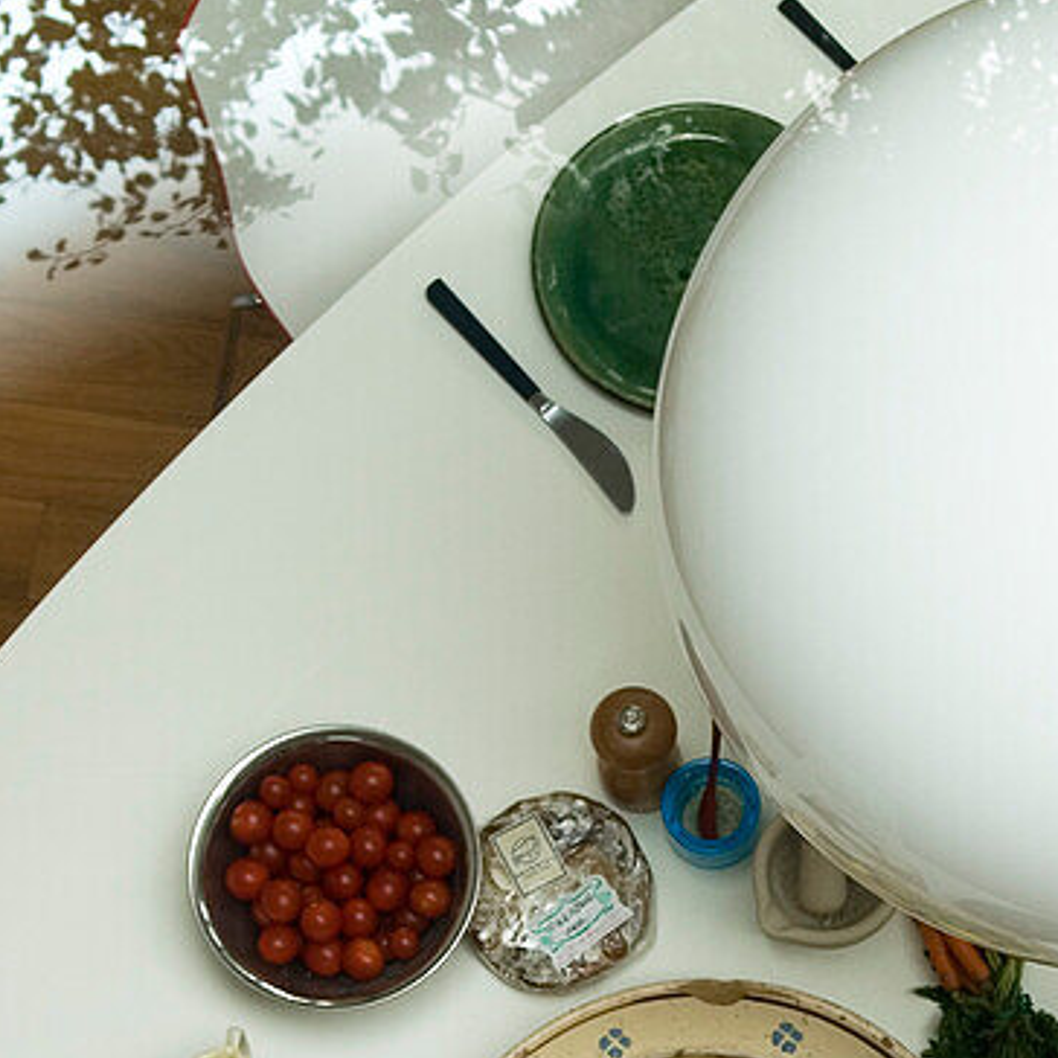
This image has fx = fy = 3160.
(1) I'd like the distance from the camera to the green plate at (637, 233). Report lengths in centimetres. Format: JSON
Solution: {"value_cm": 248.4}
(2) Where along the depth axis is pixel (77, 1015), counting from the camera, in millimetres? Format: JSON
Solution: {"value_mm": 2387}
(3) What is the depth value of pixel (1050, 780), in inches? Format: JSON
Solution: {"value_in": 60.0}
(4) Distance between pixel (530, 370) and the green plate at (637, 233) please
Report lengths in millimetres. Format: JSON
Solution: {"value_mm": 135}
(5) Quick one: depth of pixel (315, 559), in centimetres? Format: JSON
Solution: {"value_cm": 247.8}
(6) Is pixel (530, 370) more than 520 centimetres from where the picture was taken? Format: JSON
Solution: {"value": false}
